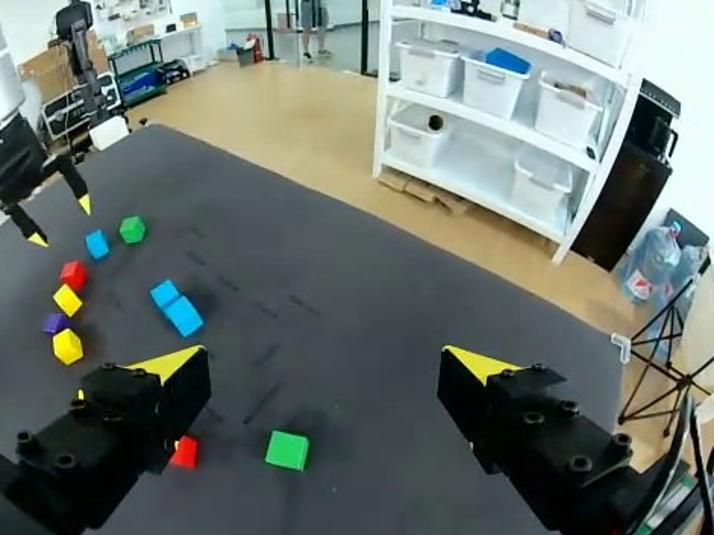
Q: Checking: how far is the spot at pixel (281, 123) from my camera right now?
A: 219.5 cm
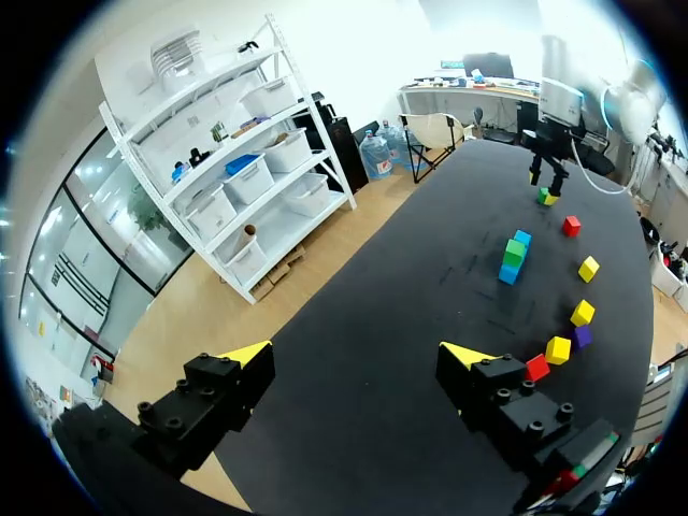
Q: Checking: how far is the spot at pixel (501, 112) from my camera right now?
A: 192.2 cm
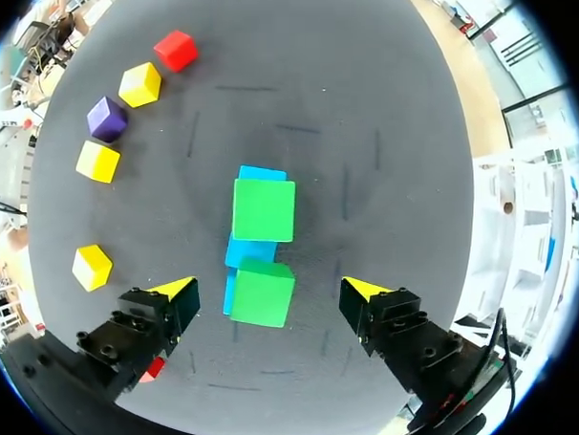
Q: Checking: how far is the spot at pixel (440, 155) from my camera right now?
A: 17.6 cm
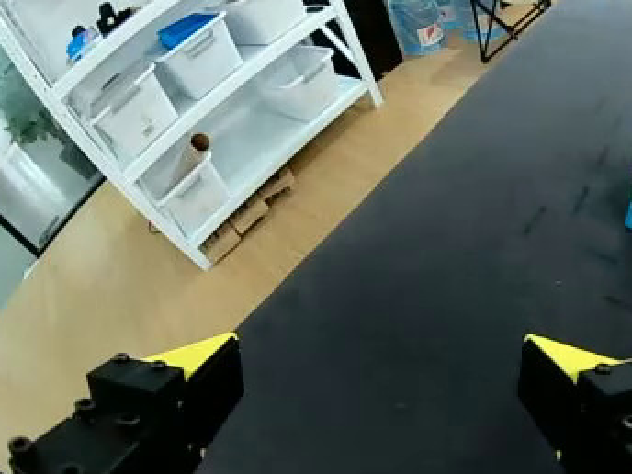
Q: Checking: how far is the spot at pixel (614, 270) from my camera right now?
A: 26.9 cm
